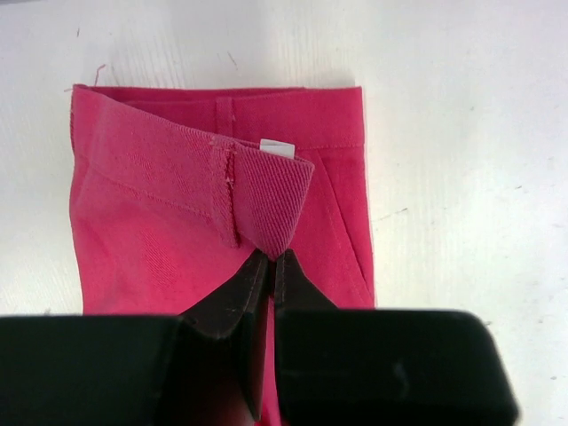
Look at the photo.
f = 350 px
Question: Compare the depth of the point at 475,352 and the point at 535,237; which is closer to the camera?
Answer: the point at 475,352

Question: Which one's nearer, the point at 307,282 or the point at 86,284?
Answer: the point at 307,282

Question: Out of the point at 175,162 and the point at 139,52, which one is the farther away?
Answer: the point at 139,52

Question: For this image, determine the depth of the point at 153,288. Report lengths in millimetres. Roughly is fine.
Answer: 231 mm

